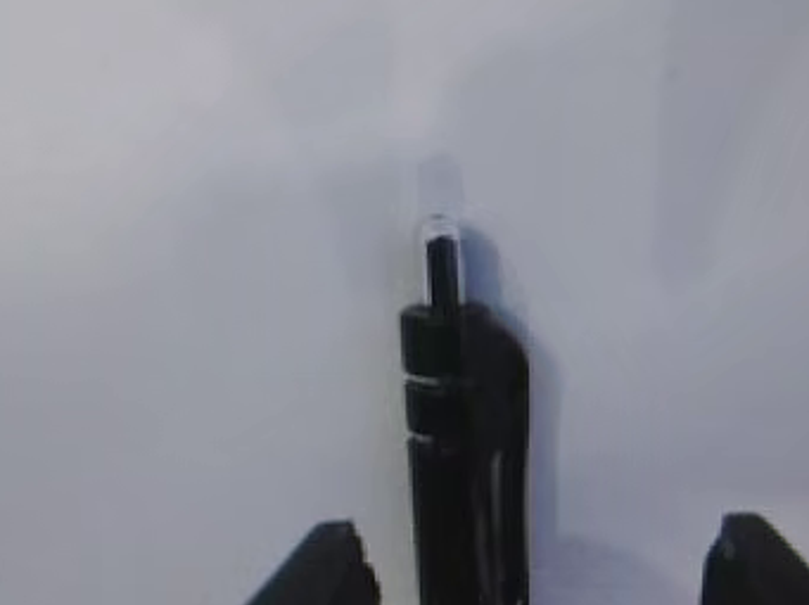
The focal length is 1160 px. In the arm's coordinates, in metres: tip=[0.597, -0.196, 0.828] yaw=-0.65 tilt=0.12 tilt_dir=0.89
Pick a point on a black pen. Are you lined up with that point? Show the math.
Black pen: pixel (466, 364)
Going straight down, the gripper lands at: (525, 434)
Error right in the picture ≈ -0.008 m
Error up in the picture ≈ 0.010 m
Picture right, in the arm's axes = (cos(yaw), sin(yaw)) = (cos(-0.65), sin(-0.65)) = (0.796, -0.605)
Picture up, in the arm's axes = (-sin(yaw), cos(yaw)) = (0.605, 0.796)
Move = error right × picture right + error up × picture up = -0.008 × (0.796, -0.605) + 0.010 × (0.605, 0.796) = (0.000, 0.013) m
Target = tip + move = (0.597, -0.196) + (0.000, 0.013) = (0.597, -0.183) m
Length of the move = √(0.000² + 0.013²) = 0.013 m
Lined up (within 0.02 m)? 0.013 < 0.02, so yes
